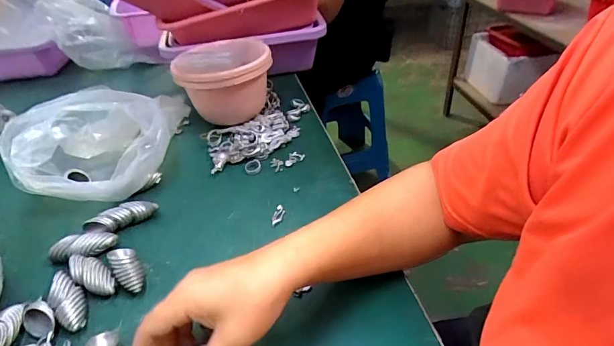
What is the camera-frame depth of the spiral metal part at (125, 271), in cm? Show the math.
Edges: (116, 248), (139, 292)
Actual span across the line of sight ≈ 5.1 cm
Span in pixels = √((139 - 116)² + (292 - 248)²) = 50 px
Focal length ≈ 380 px
Depth = focal length × actual span / span in pixels = 380 × 5.1 / 50 = 38.8 cm
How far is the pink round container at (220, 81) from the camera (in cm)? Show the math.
Edges: (169, 65), (271, 65)
Actual span across the line of sight ≈ 16.1 cm
Span in pixels = 271 - 169 = 102 px
Depth = focal length × actual span / span in pixels = 380 × 16.1 / 102 = 60.0 cm
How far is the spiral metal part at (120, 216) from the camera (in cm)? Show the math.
Edges: (84, 231), (156, 203)
Actual span across the line of sight ≈ 9.2 cm
Span in pixels = √((156 - 84)² + (231 - 203)²) = 77 px
Depth = focal length × actual span / span in pixels = 380 × 9.2 / 77 = 45.4 cm
